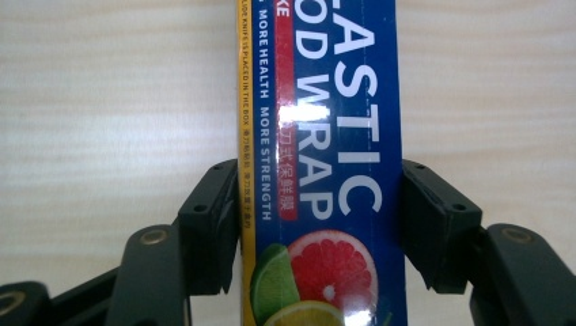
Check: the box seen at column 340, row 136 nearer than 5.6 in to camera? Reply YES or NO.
YES
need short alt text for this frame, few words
Gripper at a blue plastic food wrap box
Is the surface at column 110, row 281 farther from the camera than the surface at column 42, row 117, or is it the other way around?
surface at column 42, row 117
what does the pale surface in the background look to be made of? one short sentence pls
It looks like light wood or a wood-grain laminate.
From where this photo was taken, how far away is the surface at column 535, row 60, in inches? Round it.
6
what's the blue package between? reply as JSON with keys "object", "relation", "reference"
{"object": "blue package", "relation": "between", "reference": "black gripper fingers"}
